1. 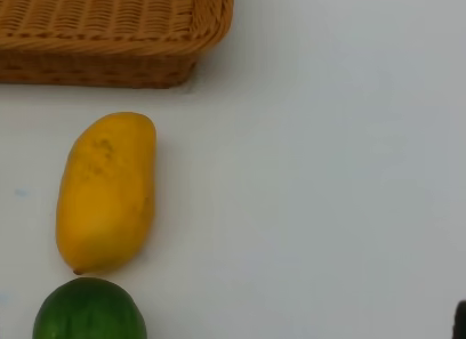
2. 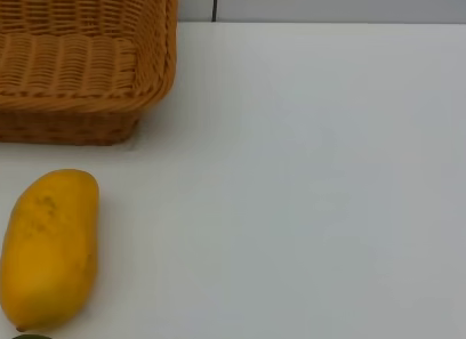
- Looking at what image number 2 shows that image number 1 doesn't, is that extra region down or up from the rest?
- Up
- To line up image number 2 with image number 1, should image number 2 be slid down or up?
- Up
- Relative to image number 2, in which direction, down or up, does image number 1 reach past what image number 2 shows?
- Down
